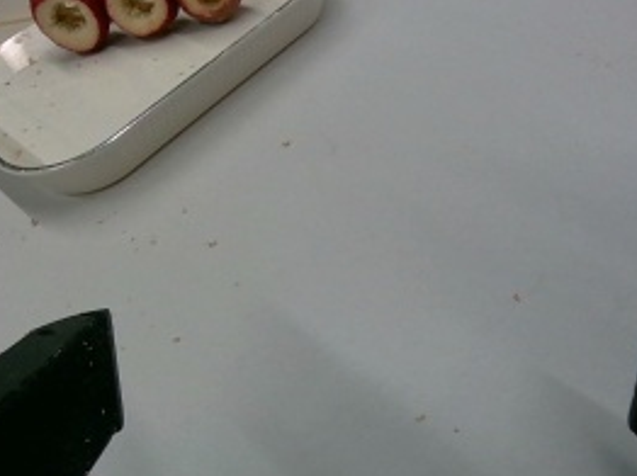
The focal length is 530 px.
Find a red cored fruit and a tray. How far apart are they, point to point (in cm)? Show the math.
Red cored fruit: pixel (74, 20), depth ~ 21.8 cm
Tray: pixel (59, 115), depth ~ 20.7 cm
Difference in the image plane ~ 4.4 cm
Depth difference = 21.8 - 20.7 = 1.1 cm
Distance = sqrt(difference in the image plane**2 + depth difference**2) = sqrt(4.4**2 + 1.1**2) = 4.5 cm
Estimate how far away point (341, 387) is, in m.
0.123
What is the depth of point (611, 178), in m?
0.140
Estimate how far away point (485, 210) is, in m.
0.143
